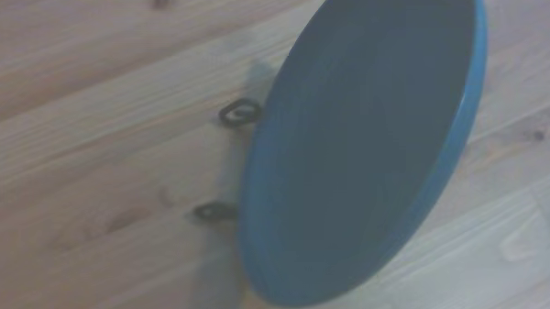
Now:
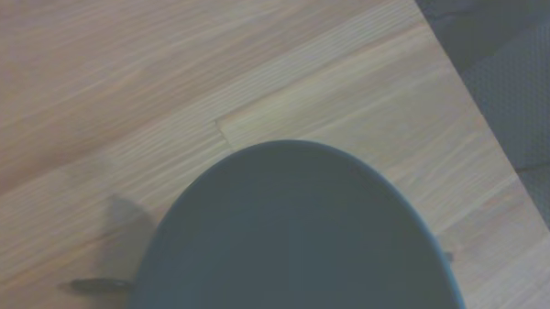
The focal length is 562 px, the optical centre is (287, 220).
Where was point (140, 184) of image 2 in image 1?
[276, 53]
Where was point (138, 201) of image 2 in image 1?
[274, 65]
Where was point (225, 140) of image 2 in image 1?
hidden
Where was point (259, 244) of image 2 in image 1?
[355, 51]
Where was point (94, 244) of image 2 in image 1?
[239, 92]
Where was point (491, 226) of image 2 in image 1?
out of view
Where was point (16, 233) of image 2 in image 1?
[186, 78]
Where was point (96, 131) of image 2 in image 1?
[248, 14]
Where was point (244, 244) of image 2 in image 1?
[344, 57]
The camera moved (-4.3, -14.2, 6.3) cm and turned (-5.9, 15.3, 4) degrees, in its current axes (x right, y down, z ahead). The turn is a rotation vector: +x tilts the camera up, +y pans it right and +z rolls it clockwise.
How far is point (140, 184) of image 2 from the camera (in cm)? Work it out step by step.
Same point in image 1: (276, 53)
Lens distortion: small
Without the rotation = (276, 53) rotated by (5.9, -15.3, -4) degrees = (103, -15)
Disparity in y = -15 − 184 = -199 px
Pixels from centre = -15 − 220 = -235 px
Depth = (focal length × move down − pixels from centre × move ahead) ÷ disparity = (562 × (-14.2) − (-235) × 6.3) ÷ (-199) = (-7980.4 − (-1480.5)) ÷ (-199) = -6499.9 ÷ (-199) = 32.7 cm
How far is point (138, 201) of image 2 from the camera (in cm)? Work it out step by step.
Same point in image 1: (274, 65)
Lens distortion: small
Without the rotation = (274, 65) rotated by (5.9, -15.3, -4) degrees = (102, -2)
Disparity in y = -2 − 201 = -203 px
Pixels from centre = -2 − 220 = -222 px
Depth = (focal length × move down − pixels from centre × move ahead) ÷ disparity = (562 × (-14.2) − (-222) × 6.3) ÷ (-203) = (-7980.4 − (-1398.6)) ÷ (-203) = -6581.8 ÷ (-203) = 32.4 cm
